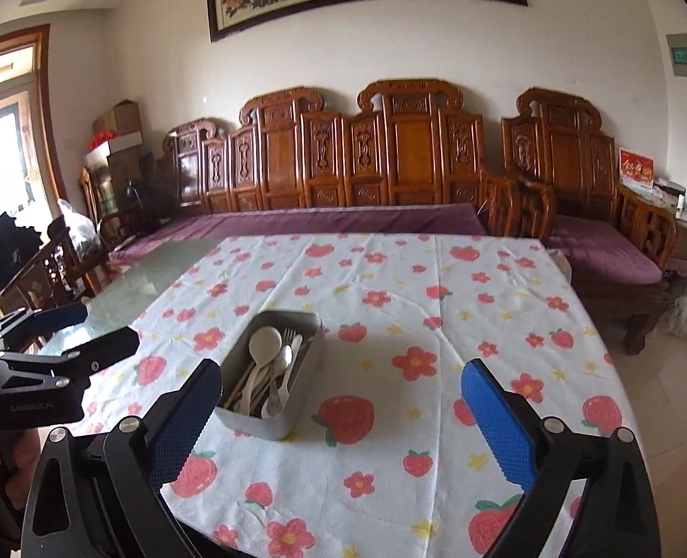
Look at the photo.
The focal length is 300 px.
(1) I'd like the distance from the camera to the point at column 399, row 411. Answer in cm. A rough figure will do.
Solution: It's 36 cm away.
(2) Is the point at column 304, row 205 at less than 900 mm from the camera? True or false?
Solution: False.
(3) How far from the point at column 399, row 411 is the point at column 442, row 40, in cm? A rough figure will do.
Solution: Best guess: 157 cm.
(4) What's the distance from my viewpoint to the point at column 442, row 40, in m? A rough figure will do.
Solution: Approximately 1.04 m.
